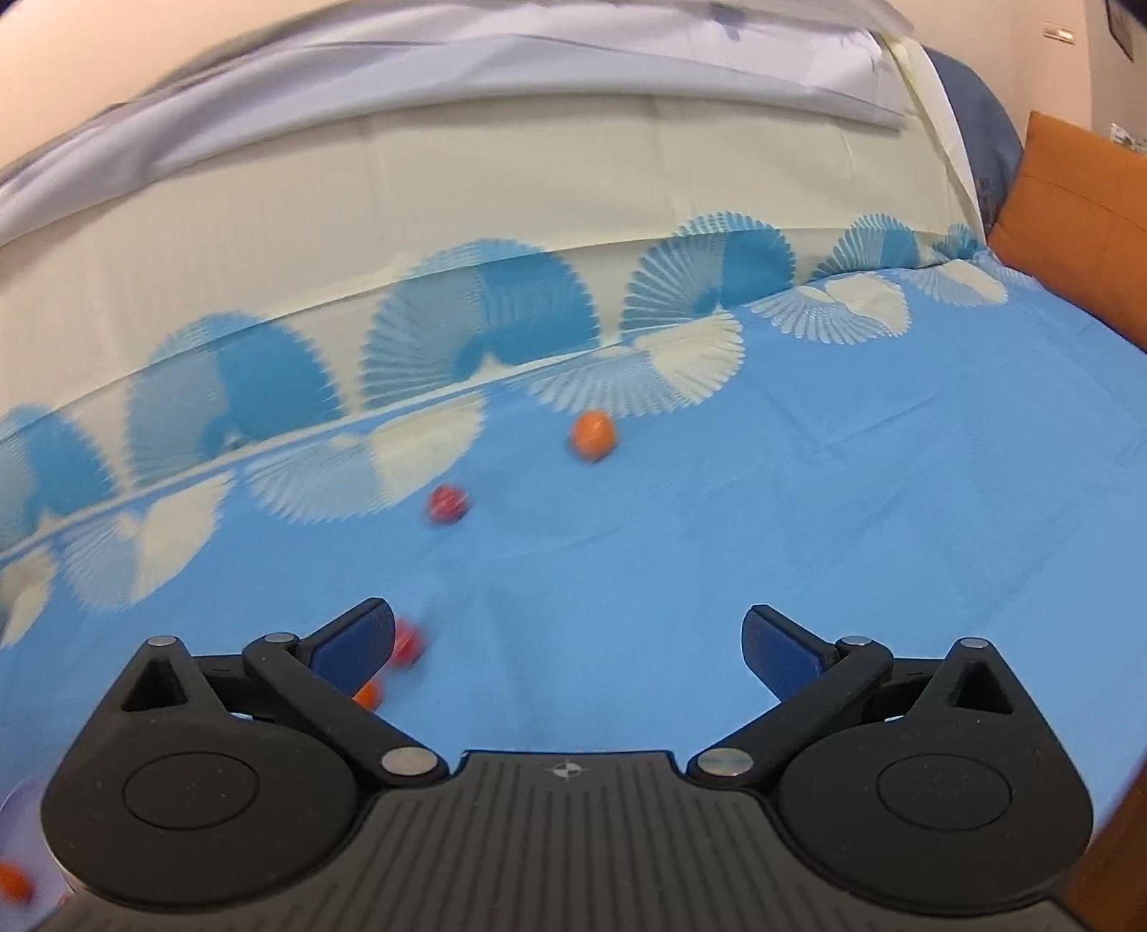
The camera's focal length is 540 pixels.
gripper opening for the orange fruit at <591, 435>: 4.0 cm
the orange fruit at <591, 435> camera distance: 45.4 cm
